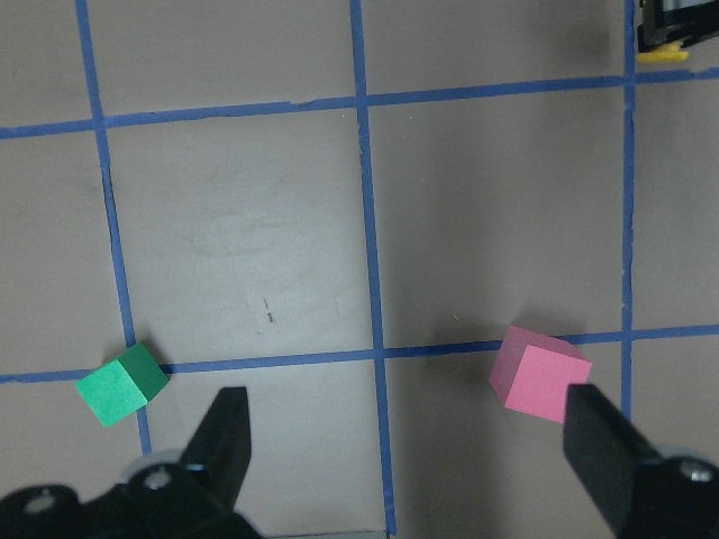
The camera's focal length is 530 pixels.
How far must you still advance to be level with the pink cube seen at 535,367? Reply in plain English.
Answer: The along-axis distance from the fingertips to the pink cube seen at 535,367 works out to 27.3 centimeters.
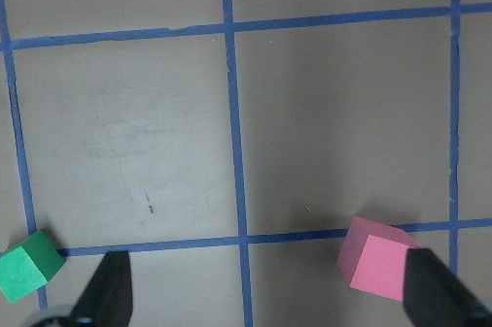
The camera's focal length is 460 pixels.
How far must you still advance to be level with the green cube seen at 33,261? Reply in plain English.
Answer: The along-axis distance from the fingertips to the green cube seen at 33,261 works out to 28.4 centimeters.
